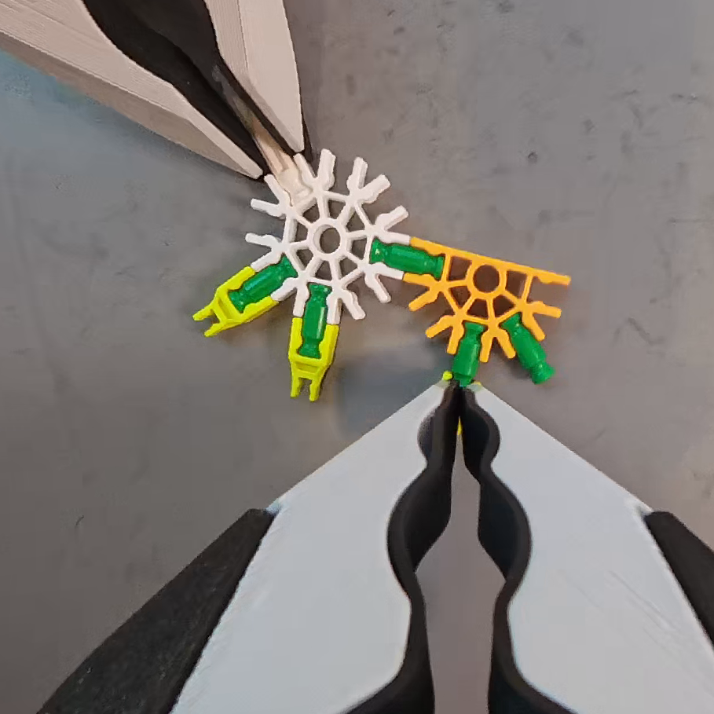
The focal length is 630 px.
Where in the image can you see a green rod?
(469, 352)

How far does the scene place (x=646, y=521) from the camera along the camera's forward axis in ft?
0.281

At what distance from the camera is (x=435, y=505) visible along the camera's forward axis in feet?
0.344

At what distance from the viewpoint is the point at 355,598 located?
0.257 feet

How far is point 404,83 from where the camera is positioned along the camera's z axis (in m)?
0.156

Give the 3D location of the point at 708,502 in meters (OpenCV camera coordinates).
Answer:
(0.092, 0.038, 0.147)

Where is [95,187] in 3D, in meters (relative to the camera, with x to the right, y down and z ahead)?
(-0.059, -0.037, 0.173)

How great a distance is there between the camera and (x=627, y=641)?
0.067 meters

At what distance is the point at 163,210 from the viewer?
0.560 feet

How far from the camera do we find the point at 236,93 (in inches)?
6.07

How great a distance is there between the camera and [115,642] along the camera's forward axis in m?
0.077
